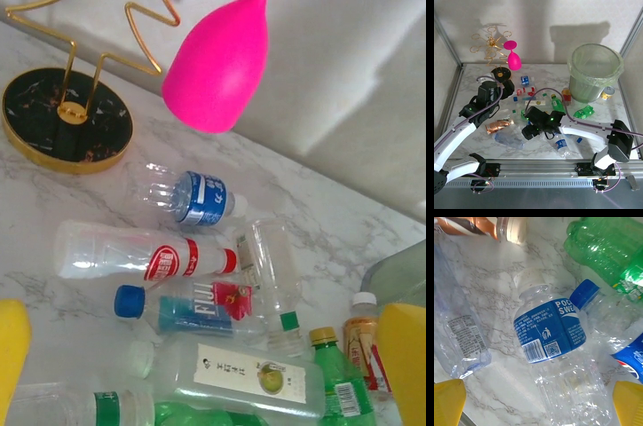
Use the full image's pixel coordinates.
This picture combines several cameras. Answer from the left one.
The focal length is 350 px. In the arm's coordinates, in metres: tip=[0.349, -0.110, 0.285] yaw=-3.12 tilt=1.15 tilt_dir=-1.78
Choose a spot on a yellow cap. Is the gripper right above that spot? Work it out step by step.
Yellow cap: at (323, 336)
Spot straight below the gripper: (58, 393)
Error right in the image ≈ 0.283 m
Error up in the image ≈ 0.076 m
Image right, in the arm's axes = (cos(yaw), sin(yaw)) = (cos(-3.12), sin(-3.12)) = (-1.000, -0.022)
Image up, in the arm's axes = (-sin(yaw), cos(yaw)) = (0.022, -1.000)
Move = error right × image right + error up × image up = 0.283 × (-1.000, -0.022) + 0.076 × (0.022, -1.000) = (-0.281, -0.082) m
New position = tip + move = (0.349, -0.110) + (-0.281, -0.082) = (0.068, -0.192) m
Length of the move = √((-0.281)² + (-0.082)²) = 0.293 m
Lined up (within 0.02 m)? 0.293 ≥ 0.02, so no
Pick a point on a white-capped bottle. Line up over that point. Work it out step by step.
White-capped bottle: at (360, 333)
Spot straight below the gripper: (58, 393)
Error right in the image ≈ 0.344 m
Error up in the image ≈ 0.086 m
Image right, in the arm's axes = (cos(yaw), sin(yaw)) = (cos(-3.12), sin(-3.12)) = (-1.000, -0.022)
Image up, in the arm's axes = (-sin(yaw), cos(yaw)) = (0.022, -1.000)
Move = error right × image right + error up × image up = 0.344 × (-1.000, -0.022) + 0.086 × (0.022, -1.000) = (-0.342, -0.094) m
New position = tip + move = (0.349, -0.110) + (-0.342, -0.094) = (0.007, -0.204) m
Length of the move = √((-0.342)² + (-0.094)²) = 0.355 m
Lined up before moving (within 0.02 m)? 0.355 ≥ 0.02, so no
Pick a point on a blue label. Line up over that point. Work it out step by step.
Blue label: at (196, 198)
Spot straight below the gripper: (58, 393)
Error right in the image ≈ 0.098 m
Error up in the image ≈ 0.203 m
Image right, in the arm's axes = (cos(yaw), sin(yaw)) = (cos(-3.12), sin(-3.12)) = (-1.000, -0.022)
Image up, in the arm's axes = (-sin(yaw), cos(yaw)) = (0.022, -1.000)
Move = error right × image right + error up × image up = 0.098 × (-1.000, -0.022) + 0.203 × (0.022, -1.000) = (-0.094, -0.205) m
New position = tip + move = (0.349, -0.110) + (-0.094, -0.205) = (0.255, -0.315) m
Length of the move = √((-0.094)² + (-0.205)²) = 0.226 m
Lined up before moving (within 0.02 m)? 0.226 ≥ 0.02, so no
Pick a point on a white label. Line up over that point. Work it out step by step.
White label: at (227, 377)
Spot straight below the gripper: (58, 393)
Error right in the image ≈ 0.137 m
Error up in the image ≈ 0.018 m
Image right, in the arm's axes = (cos(yaw), sin(yaw)) = (cos(-3.12), sin(-3.12)) = (-1.000, -0.022)
Image up, in the arm's axes = (-sin(yaw), cos(yaw)) = (0.022, -1.000)
Move = error right × image right + error up × image up = 0.137 × (-1.000, -0.022) + 0.018 × (0.022, -1.000) = (-0.137, -0.021) m
New position = tip + move = (0.349, -0.110) + (-0.137, -0.021) = (0.212, -0.131) m
Length of the move = √((-0.137)² + (-0.021)²) = 0.139 m
Lined up before moving (within 0.02 m)? 0.139 ≥ 0.02, so no
